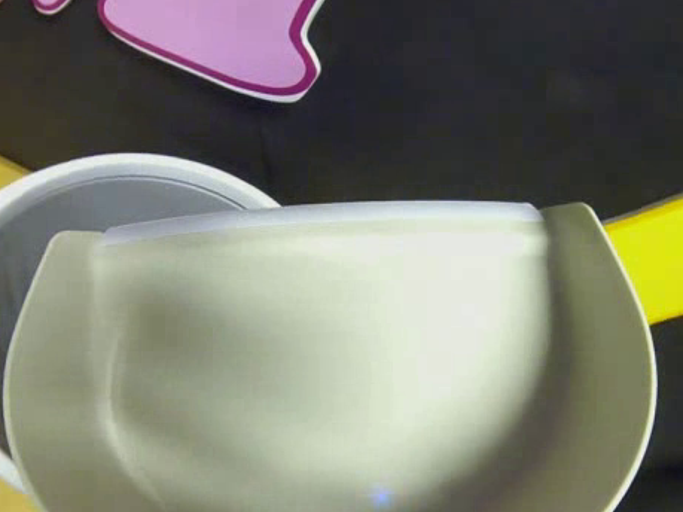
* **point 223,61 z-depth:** 9.2 inches
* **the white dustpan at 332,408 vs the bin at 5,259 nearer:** the white dustpan
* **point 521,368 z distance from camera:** 6.2 inches
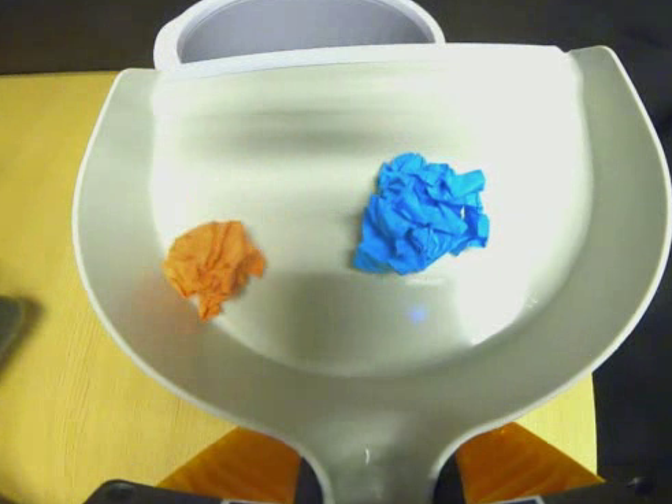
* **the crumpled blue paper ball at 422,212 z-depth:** 6.3 inches
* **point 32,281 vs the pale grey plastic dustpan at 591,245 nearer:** the pale grey plastic dustpan at 591,245
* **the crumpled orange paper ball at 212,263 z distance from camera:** 6.8 inches
